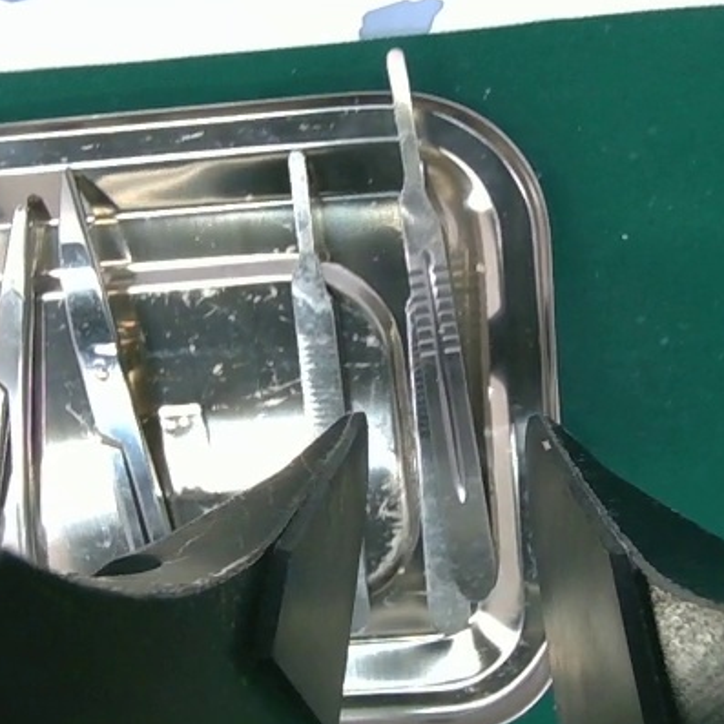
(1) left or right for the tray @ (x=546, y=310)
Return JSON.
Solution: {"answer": "right"}
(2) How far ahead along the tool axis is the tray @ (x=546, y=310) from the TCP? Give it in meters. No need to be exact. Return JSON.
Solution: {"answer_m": 0.03}
